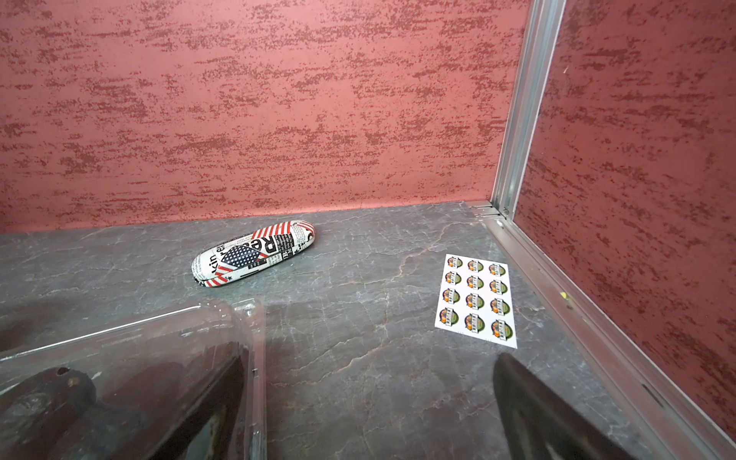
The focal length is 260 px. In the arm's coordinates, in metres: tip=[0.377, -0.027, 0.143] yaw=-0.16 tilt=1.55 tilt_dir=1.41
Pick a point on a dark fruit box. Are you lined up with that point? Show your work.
Dark fruit box: pixel (132, 378)
Going straight down, the gripper lands: below the picture
Offset right in the picture ~ -0.226 m
Offset up in the picture ~ 0.086 m
Picture right, in the arm's axes = (cos(yaw), sin(yaw)) = (cos(-0.16), sin(-0.16)) = (0.987, -0.159)
Picture up, in the arm's axes = (-sin(yaw), cos(yaw)) = (0.159, 0.987)
Move = offset right * picture right + offset up * picture up = -0.226 * (0.987, -0.159) + 0.086 * (0.159, 0.987) = (-0.209, 0.121) m
Target = tip + move = (0.377, -0.027) + (-0.209, 0.121) = (0.168, 0.094) m
Length of the move = sqrt((-0.209)**2 + 0.121**2) = 0.241 m
Lined up (within 0.02 m)? 0.241 >= 0.02, so no
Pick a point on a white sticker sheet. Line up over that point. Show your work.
White sticker sheet: pixel (475, 301)
Going straight down, the gripper lands: below the picture
Offset right in the picture ~ 0.112 m
Offset up in the picture ~ 0.159 m
Picture right, in the arm's axes = (cos(yaw), sin(yaw)) = (cos(-0.16), sin(-0.16)) = (0.987, -0.159)
Picture up, in the arm's axes = (-sin(yaw), cos(yaw)) = (0.159, 0.987)
Move = offset right * picture right + offset up * picture up = 0.112 * (0.987, -0.159) + 0.159 * (0.159, 0.987) = (0.136, 0.139) m
Target = tip + move = (0.377, -0.027) + (0.136, 0.139) = (0.513, 0.112) m
Length of the move = sqrt(0.136**2 + 0.139**2) = 0.194 m
Lined up before moving (within 0.02 m)? 0.194 >= 0.02, so no
